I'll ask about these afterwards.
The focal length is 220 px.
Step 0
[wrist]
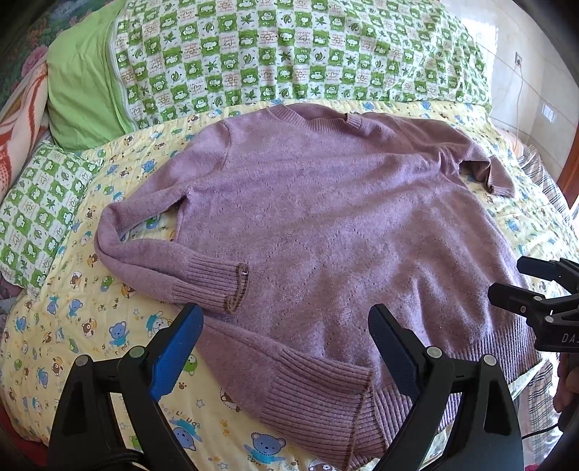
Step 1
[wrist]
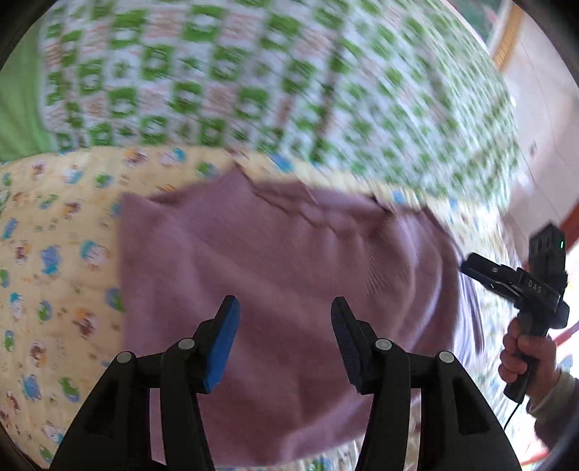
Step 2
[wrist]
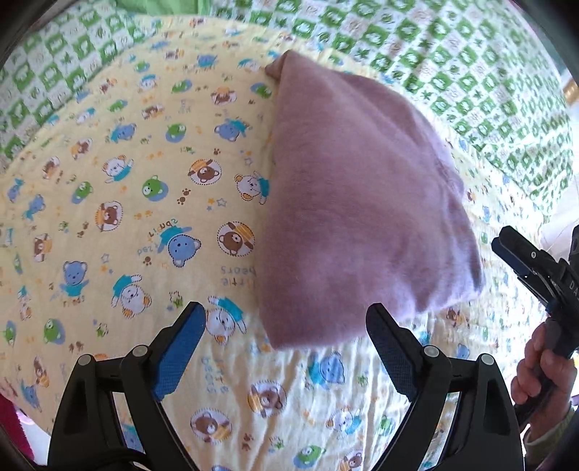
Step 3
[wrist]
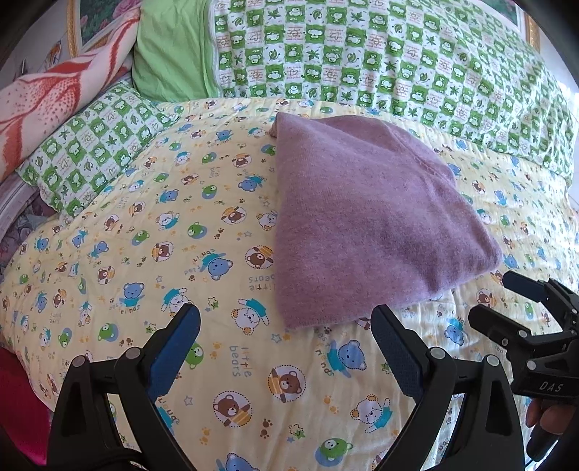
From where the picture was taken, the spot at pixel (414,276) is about 17.8 cm away.
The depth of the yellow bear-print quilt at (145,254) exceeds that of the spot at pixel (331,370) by 8.2 cm.
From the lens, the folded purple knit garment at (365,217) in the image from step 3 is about 17.9 cm away.
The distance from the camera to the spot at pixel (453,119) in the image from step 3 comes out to 35.0 cm.
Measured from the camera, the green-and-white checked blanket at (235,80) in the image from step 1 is 20.4 cm away.
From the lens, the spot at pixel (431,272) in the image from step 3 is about 17.3 cm away.
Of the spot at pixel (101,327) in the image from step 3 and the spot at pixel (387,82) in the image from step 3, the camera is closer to the spot at pixel (101,327) in the image from step 3.
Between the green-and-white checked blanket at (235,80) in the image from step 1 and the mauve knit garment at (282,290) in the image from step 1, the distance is 23.9 cm.
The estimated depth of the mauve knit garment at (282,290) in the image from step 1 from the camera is 21.1 cm.
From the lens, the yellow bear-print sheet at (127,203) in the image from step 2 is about 16.4 cm away.
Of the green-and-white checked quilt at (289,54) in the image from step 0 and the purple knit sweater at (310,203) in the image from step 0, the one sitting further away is the green-and-white checked quilt.
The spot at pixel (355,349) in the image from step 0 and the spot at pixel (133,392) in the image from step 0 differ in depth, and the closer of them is the spot at pixel (133,392) in the image from step 0.
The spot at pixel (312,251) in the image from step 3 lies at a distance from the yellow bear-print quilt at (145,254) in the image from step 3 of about 20.7 cm.
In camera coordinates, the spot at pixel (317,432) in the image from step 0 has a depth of 12.7 cm.
